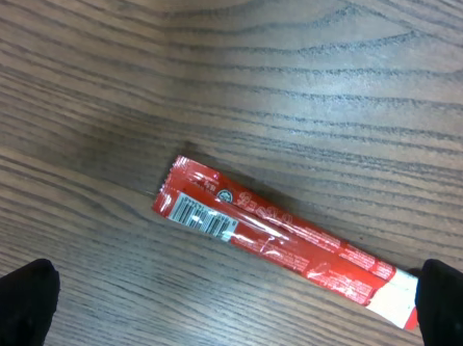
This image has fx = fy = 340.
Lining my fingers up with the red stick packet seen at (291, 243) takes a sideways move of 1.2 inches to the right.
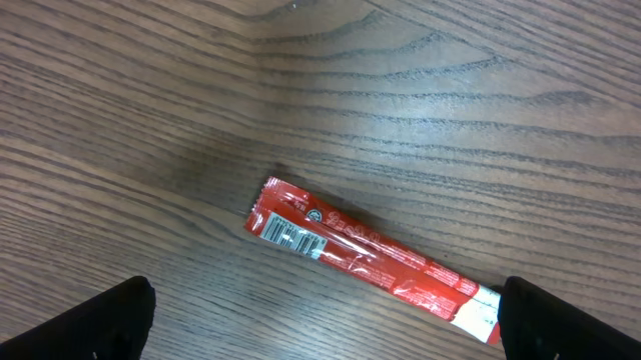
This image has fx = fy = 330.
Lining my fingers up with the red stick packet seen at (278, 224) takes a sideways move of 0.8 inches to the left.
